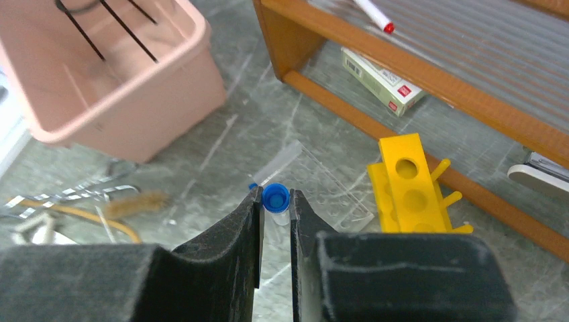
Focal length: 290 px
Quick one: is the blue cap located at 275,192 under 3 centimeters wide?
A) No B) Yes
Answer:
B
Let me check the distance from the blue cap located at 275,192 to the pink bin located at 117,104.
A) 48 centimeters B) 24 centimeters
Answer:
B
